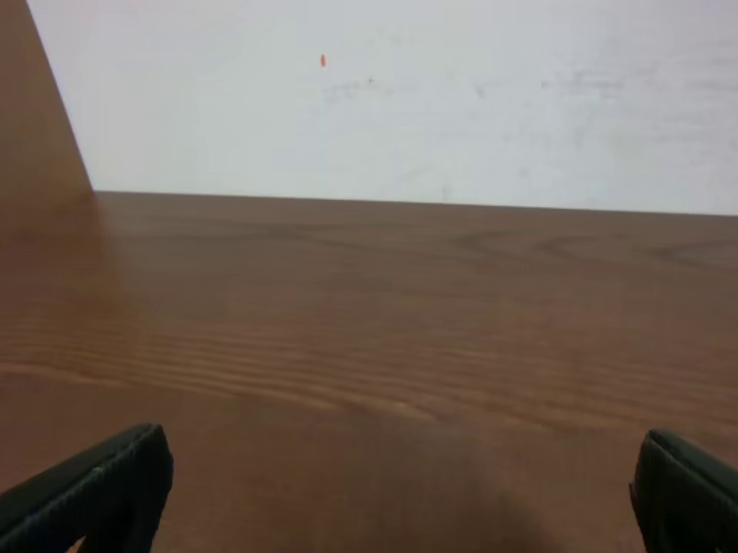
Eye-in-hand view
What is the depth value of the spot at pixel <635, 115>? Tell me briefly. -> Roughly 52.7 centimetres from the viewpoint.
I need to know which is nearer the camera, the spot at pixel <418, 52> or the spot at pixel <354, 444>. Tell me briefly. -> The spot at pixel <354, 444>, I think.
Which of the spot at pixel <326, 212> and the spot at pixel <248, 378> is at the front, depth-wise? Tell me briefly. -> The spot at pixel <248, 378>, I think.
